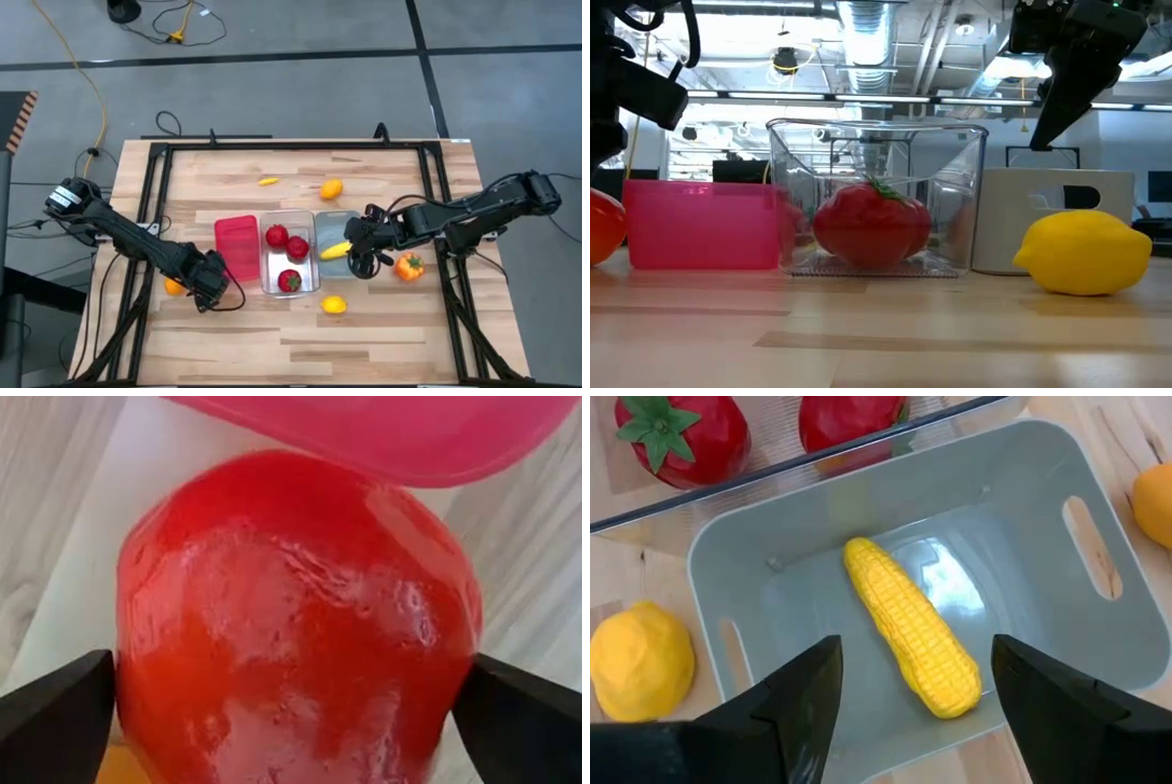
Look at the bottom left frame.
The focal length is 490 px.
Input: What distance is the red-orange round fruit at (292,646) from the robot's fingertips in cm? Number only.
Output: 2.9
